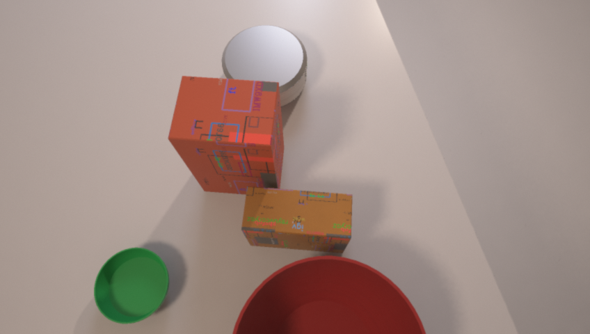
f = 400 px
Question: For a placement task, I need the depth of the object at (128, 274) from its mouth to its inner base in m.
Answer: 0.014

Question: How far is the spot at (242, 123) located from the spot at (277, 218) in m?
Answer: 0.077

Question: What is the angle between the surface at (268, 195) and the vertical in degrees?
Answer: 90

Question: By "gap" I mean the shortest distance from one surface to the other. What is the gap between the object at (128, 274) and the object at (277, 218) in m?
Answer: 0.071

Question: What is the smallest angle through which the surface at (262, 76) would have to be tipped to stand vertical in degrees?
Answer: 90

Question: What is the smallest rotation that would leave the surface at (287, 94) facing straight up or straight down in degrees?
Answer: 90

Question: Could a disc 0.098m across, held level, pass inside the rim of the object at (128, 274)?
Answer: No.

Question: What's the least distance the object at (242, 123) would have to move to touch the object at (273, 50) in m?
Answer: 0.039

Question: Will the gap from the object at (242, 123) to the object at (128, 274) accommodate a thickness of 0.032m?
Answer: Yes.

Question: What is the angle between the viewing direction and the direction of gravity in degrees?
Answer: 22

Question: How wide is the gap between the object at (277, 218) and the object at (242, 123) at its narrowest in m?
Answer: 0.013

